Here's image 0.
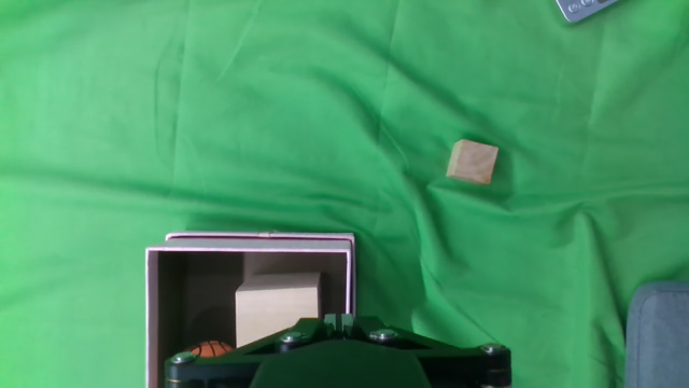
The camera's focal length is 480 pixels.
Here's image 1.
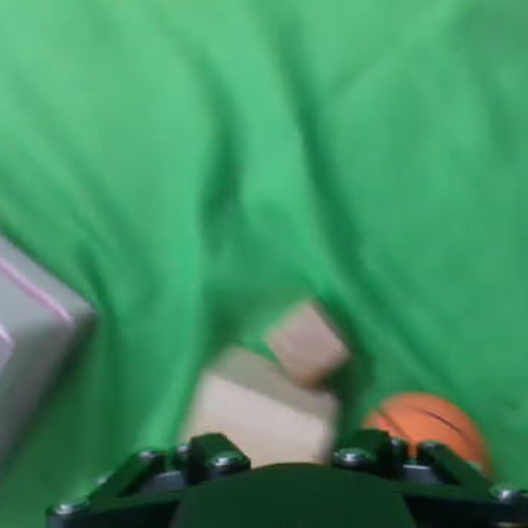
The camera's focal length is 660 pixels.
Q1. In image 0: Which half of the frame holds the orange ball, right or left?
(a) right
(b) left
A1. (b) left

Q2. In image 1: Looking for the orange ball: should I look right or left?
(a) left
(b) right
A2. (b) right

